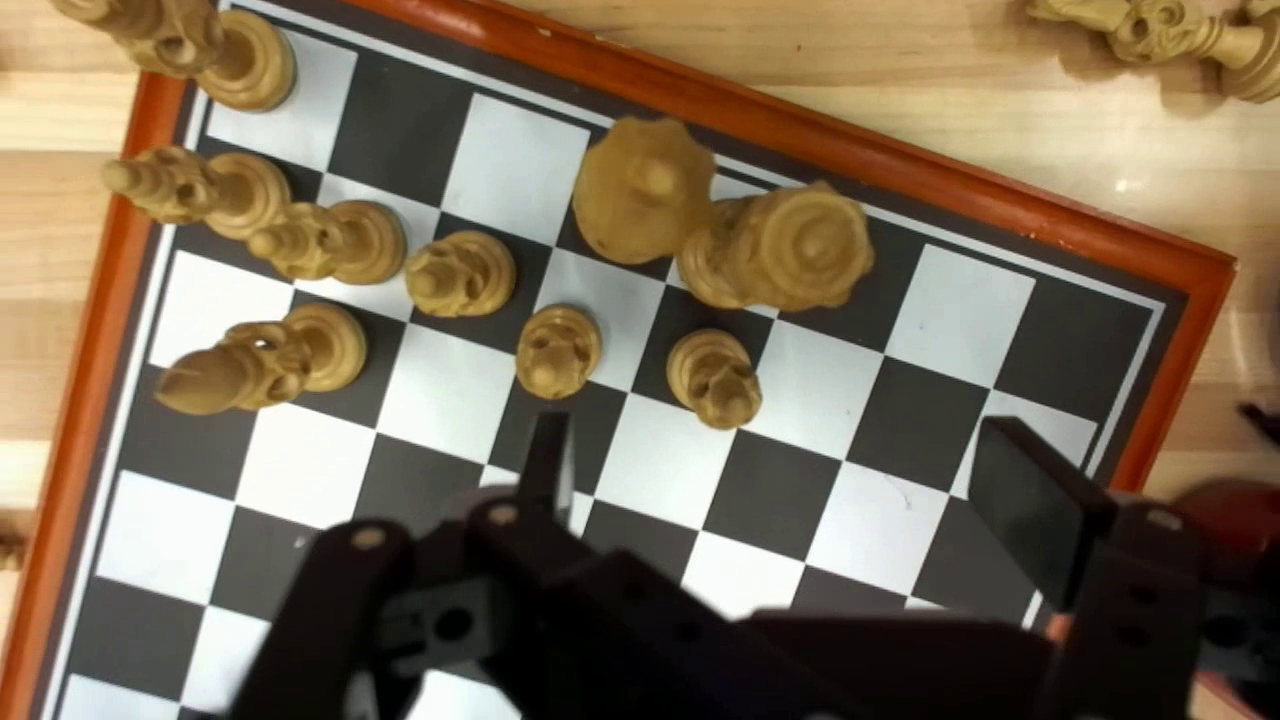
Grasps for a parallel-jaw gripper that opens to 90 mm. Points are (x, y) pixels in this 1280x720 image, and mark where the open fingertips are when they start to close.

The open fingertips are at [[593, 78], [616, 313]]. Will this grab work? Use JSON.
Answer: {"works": true}

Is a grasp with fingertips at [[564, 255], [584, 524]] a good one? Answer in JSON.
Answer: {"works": false, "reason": "misses"}

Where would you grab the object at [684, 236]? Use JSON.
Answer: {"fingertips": [[540, 206], [751, 181]]}

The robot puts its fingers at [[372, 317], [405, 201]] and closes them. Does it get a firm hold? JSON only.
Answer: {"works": false, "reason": "slips"}

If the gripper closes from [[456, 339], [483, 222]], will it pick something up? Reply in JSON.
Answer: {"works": true}

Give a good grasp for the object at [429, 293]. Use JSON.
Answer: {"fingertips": [[448, 205], [466, 348]]}

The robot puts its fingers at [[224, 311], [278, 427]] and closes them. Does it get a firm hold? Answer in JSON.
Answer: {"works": true}

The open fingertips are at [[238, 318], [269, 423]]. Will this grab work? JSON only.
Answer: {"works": true}

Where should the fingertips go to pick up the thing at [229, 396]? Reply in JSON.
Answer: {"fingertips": [[154, 410], [338, 323]]}

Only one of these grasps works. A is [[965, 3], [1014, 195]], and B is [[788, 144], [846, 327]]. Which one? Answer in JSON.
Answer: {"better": "B", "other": "misses"}

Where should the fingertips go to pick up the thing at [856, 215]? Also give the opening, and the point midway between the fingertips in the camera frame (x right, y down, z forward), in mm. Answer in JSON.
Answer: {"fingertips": [[765, 349], [845, 163]], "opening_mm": 47, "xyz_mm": [39, -25, 174]}

